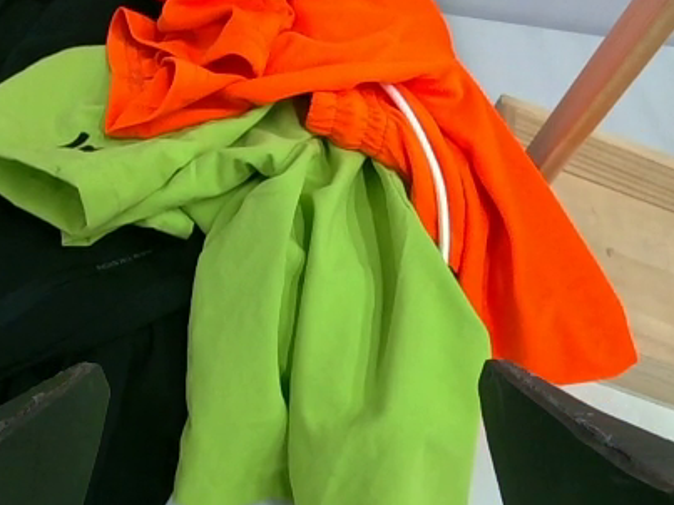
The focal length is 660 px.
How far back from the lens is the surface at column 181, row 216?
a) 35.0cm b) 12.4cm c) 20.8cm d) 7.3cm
a)
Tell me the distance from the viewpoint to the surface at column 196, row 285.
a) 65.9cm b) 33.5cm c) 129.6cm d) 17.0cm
b)
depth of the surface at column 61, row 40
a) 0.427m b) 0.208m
a)
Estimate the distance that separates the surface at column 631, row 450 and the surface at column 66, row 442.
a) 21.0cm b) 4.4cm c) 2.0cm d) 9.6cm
d)
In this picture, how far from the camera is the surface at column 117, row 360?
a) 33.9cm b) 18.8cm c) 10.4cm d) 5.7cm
a)
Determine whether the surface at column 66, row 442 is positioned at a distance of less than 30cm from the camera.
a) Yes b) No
a)
